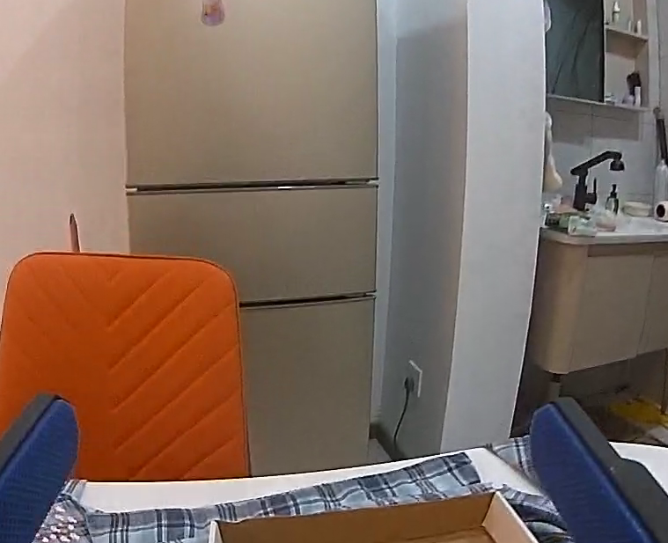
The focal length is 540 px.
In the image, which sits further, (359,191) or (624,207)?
(624,207)

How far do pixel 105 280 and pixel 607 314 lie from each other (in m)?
1.41

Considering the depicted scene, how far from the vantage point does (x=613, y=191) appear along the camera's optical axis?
6.155 ft

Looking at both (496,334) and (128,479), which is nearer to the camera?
(128,479)

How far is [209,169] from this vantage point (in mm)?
1031

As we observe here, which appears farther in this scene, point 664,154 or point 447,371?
point 664,154

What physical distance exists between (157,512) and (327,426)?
2.739 ft

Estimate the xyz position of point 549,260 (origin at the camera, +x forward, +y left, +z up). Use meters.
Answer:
(1.465, -0.619, 0.027)

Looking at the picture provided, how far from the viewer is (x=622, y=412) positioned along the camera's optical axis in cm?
200.7

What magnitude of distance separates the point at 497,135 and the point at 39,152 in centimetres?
126.7

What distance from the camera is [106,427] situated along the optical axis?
0.67 m

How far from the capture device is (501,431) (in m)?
1.51

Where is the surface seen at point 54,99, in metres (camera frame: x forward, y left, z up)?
(1.349, 0.802, 0.489)

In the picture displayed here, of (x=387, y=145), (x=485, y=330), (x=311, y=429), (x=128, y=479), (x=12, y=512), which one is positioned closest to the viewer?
(x=12, y=512)

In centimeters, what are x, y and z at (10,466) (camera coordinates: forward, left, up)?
(7.7, 5.5, -3.5)

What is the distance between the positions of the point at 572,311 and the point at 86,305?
1.29 m

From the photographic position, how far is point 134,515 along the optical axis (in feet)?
1.40

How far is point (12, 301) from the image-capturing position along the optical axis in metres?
0.66

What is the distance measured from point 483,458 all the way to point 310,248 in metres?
0.66

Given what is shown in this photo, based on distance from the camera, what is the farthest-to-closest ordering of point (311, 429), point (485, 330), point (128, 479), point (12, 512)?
point (485, 330) > point (311, 429) > point (128, 479) > point (12, 512)

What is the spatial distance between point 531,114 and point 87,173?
1.24 m

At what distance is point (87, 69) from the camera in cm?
135.6

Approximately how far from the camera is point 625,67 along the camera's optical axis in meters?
1.81
